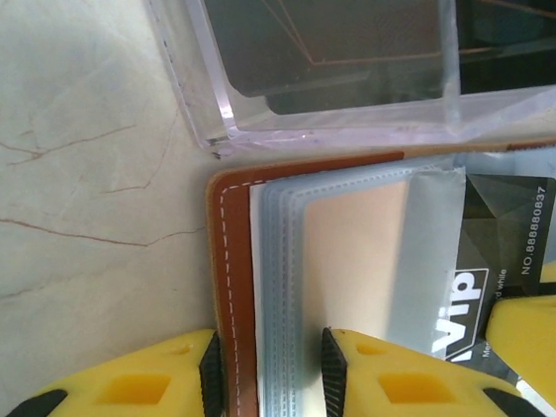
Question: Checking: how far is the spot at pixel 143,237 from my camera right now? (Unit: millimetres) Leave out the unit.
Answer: 78

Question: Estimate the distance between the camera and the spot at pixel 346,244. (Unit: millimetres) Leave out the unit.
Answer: 90

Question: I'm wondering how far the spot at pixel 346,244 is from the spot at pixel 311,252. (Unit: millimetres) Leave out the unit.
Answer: 10

